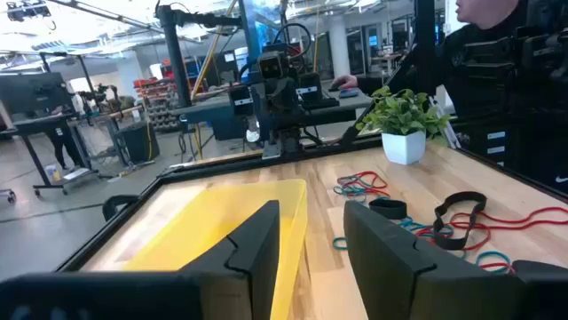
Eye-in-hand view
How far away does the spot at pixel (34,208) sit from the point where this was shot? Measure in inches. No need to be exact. around 99 inches
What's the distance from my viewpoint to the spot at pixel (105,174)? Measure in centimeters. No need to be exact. around 300 centimeters
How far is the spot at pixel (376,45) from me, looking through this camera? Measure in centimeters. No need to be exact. around 308 centimeters
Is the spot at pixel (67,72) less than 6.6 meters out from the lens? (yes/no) yes
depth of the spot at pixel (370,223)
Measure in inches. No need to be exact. around 3 inches
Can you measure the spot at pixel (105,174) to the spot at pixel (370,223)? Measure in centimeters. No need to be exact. around 350 centimeters
